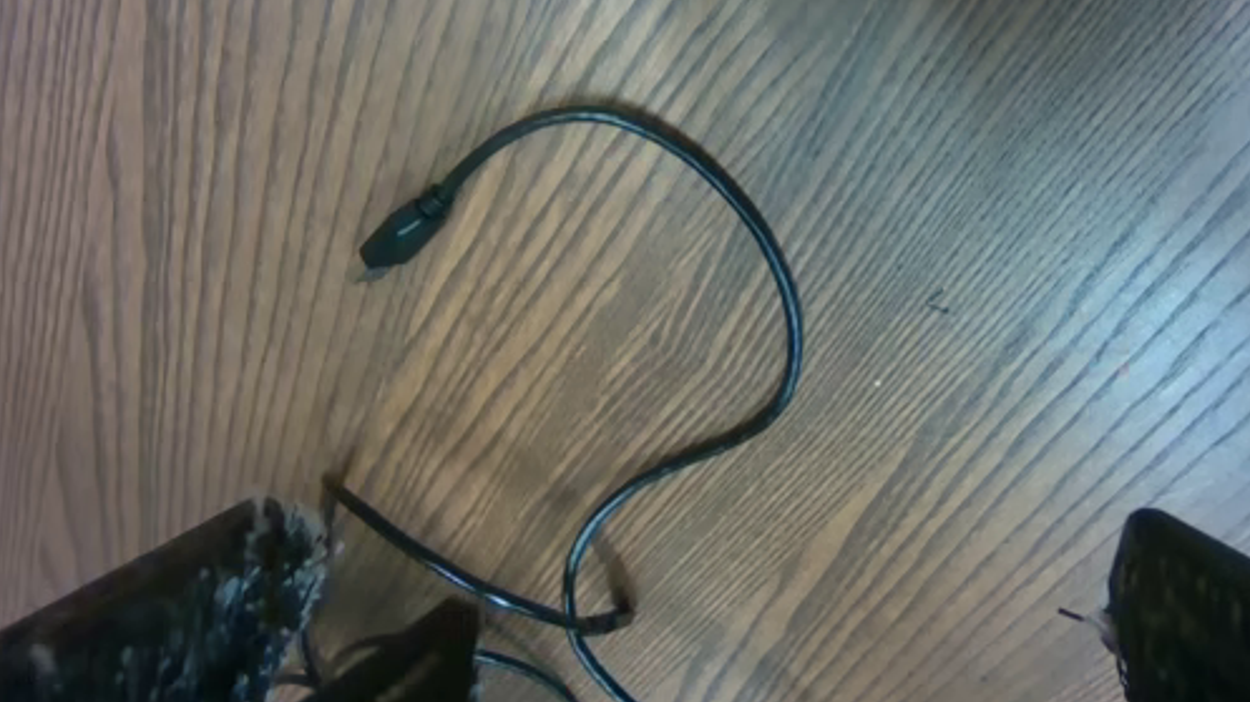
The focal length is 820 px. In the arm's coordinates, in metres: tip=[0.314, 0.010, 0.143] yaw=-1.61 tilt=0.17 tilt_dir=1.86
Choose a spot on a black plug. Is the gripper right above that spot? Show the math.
Black plug: pixel (406, 230)
Where the gripper would land: (810, 120)
Gap right in the picture ≈ -0.131 m
Gap up in the picture ≈ -0.045 m
Picture right, in the arm's axes = (cos(yaw), sin(yaw)) = (cos(-1.61), sin(-1.61)) = (-0.039, -0.999)
Picture up, in the arm's axes = (-sin(yaw), cos(yaw)) = (0.999, -0.039)
Move = gap right × picture right + gap up × picture up = -0.131 × (-0.039, -0.999) + (-0.045) × (0.999, -0.039) = (-0.040, 0.133) m
Target = tip + move = (0.314, 0.010) + (-0.040, 0.133) = (0.274, 0.143) m
Length of the move = √((-0.040)² + 0.133²) = 0.139 m
Lined up (within 0.02 m)? 0.139 ≥ 0.02, so no
